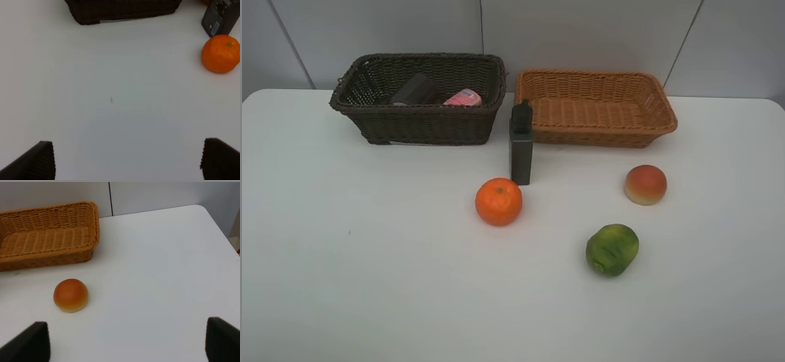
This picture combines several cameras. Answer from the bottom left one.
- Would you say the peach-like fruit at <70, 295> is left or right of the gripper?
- Hmm, left.
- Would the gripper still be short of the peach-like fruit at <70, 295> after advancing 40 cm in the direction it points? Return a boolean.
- False
